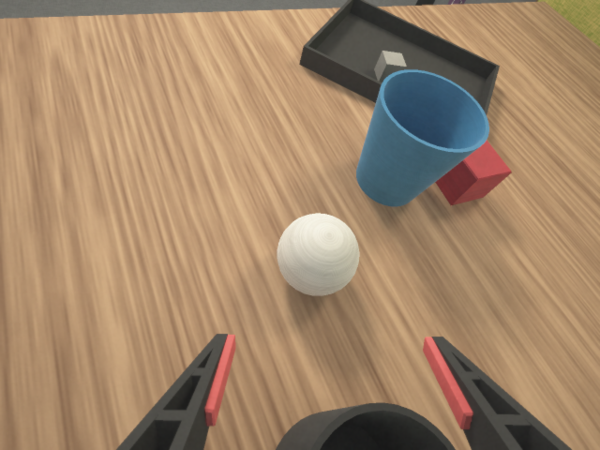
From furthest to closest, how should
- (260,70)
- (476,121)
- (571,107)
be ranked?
(571,107), (260,70), (476,121)

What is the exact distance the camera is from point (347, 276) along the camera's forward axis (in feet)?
0.726

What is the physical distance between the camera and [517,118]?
0.426 meters

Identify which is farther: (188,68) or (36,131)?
(188,68)

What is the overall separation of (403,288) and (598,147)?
14.27 inches

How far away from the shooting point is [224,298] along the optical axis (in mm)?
239

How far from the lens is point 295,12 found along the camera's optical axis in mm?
445

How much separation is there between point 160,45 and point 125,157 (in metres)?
0.154

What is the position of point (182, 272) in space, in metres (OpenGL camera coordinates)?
(-0.083, -0.033, -0.242)

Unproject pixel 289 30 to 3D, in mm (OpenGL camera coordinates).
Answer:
(-13, 238, -421)

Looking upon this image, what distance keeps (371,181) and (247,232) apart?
11.4 cm

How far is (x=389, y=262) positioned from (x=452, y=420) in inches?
4.58

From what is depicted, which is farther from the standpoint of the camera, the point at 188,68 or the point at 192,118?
the point at 188,68

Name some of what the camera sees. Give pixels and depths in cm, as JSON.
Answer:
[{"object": "ball", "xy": [318, 254], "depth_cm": 21.1}, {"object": "block", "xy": [473, 176], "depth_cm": 29.5}, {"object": "cup", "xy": [427, 117], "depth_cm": 30.0}, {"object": "tray", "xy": [388, 32], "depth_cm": 46.2}]

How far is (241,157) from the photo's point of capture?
0.306m

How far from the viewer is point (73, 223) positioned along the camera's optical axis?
9.61 inches

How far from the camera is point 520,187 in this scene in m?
0.362

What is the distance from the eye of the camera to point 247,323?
234mm
